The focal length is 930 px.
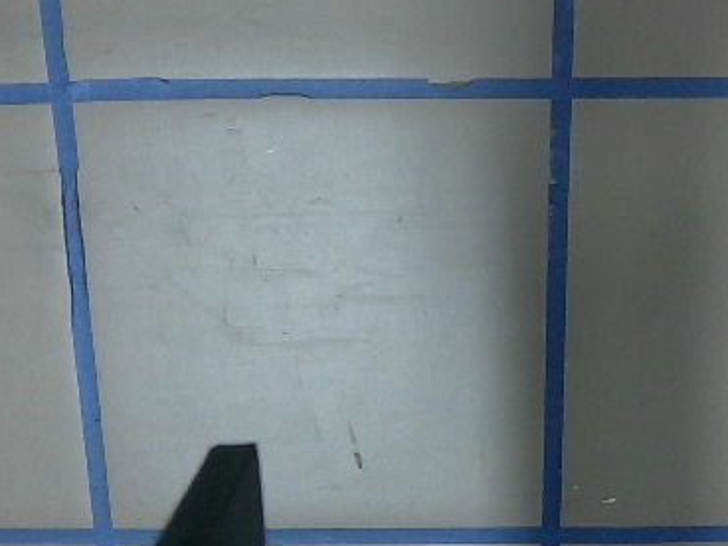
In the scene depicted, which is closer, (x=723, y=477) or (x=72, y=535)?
(x=723, y=477)

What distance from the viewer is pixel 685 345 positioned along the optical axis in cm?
45.7

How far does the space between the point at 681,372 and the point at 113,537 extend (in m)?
0.312

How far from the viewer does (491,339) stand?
466 mm

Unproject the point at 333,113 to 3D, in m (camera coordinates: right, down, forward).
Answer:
(-0.014, -0.076, 0.444)

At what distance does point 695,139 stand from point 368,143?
0.157 m

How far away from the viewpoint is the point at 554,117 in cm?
43.3

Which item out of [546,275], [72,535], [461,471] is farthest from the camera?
[72,535]

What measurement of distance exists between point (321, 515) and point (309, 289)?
125 mm

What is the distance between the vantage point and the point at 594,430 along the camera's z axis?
0.474 metres

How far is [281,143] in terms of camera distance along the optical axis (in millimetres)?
450

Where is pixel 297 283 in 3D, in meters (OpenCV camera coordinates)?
(-0.032, 0.005, 0.469)

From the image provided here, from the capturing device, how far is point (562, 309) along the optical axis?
45.8cm

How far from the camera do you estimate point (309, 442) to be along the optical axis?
0.492 m

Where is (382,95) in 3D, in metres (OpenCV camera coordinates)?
(0.009, -0.084, 0.439)

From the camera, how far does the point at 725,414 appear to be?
0.465 metres

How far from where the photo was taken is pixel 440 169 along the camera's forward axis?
44.5cm

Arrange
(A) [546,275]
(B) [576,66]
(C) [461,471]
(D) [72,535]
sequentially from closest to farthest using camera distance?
(B) [576,66], (A) [546,275], (C) [461,471], (D) [72,535]

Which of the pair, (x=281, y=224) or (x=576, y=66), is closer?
(x=576, y=66)

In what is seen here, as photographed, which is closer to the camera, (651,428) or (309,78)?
(309,78)

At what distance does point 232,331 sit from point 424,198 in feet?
0.390

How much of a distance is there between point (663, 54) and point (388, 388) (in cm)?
21.5

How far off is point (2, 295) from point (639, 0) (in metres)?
0.343
